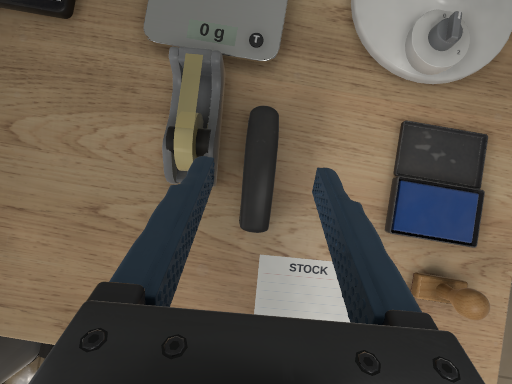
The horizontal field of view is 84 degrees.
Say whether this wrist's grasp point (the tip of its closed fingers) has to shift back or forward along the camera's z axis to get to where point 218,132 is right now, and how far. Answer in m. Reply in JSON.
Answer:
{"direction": "forward", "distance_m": 0.170}

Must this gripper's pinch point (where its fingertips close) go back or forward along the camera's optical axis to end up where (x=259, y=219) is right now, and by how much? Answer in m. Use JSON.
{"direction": "forward", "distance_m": 0.149}

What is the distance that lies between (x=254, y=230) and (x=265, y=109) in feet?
0.439

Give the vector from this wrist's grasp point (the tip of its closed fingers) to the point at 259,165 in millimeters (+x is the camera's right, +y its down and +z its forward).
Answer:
(-1, -19, 138)

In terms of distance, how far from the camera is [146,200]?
0.360 metres

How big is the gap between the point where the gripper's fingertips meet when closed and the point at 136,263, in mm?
98

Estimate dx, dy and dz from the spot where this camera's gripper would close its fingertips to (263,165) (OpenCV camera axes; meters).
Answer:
(0.003, -0.019, 0.138)

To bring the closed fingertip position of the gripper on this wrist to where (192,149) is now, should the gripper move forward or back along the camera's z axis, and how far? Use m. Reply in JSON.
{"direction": "forward", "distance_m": 0.127}

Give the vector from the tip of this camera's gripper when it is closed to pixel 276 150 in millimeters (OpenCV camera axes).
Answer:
(17, -35, 141)

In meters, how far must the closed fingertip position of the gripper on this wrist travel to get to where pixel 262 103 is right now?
0.223

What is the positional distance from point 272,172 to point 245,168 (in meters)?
0.030

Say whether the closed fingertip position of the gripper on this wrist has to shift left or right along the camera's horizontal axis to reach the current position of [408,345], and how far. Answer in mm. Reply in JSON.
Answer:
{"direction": "right", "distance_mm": 26}

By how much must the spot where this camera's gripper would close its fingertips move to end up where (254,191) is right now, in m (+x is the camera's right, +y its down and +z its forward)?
(-0.007, 0.009, 0.142)

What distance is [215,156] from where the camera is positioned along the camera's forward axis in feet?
1.080

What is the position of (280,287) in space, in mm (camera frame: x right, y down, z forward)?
(31, 121, 359)

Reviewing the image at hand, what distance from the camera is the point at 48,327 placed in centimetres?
35.4

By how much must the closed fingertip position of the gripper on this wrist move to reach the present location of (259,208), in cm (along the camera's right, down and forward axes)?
(-0.1, 2.8, 14.6)

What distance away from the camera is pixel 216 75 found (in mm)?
325

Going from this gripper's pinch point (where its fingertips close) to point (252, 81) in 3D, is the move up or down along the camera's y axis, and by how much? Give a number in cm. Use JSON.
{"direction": "up", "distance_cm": 13.2}

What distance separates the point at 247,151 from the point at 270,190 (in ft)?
0.162
